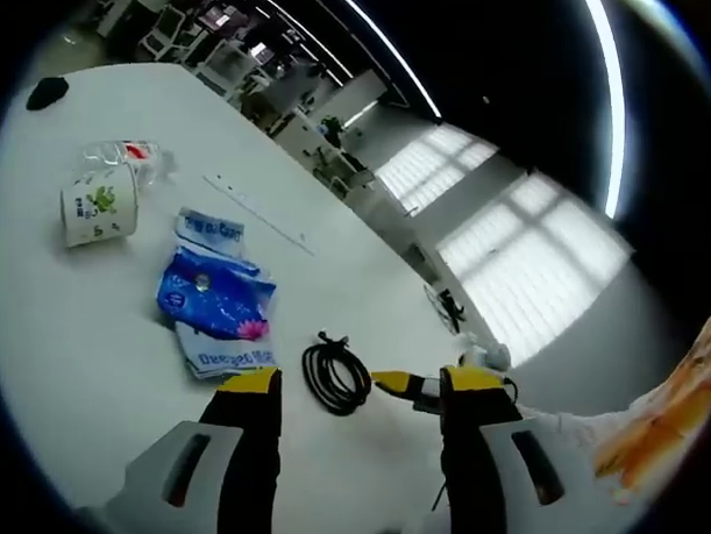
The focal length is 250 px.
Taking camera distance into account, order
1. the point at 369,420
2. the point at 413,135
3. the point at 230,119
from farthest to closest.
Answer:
the point at 413,135, the point at 230,119, the point at 369,420

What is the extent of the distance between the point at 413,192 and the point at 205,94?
3503 millimetres

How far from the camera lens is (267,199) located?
20.48 inches

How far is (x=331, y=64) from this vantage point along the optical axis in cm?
441.3

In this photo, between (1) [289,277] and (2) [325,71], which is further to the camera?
(2) [325,71]

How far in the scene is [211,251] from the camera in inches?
10.74

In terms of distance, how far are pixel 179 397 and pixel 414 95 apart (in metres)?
5.832

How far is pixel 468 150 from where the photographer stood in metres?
3.368

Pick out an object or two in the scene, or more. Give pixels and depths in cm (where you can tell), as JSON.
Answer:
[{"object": "blue packet", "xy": [217, 294], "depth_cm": 23.3}, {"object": "white paper cup", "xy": [98, 206]}]

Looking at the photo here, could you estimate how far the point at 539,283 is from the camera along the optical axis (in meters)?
1.948

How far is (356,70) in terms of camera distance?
15.357ft

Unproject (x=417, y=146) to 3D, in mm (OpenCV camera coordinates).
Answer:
(1188, -2345, 4260)

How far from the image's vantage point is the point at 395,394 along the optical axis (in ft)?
0.986

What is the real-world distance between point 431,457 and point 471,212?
3040 millimetres

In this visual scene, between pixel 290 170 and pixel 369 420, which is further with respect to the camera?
pixel 290 170

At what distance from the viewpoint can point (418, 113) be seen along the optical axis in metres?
4.868

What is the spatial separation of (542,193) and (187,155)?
3.286 meters

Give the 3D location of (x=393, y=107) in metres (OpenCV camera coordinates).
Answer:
(1.033, -4.367, 5.674)
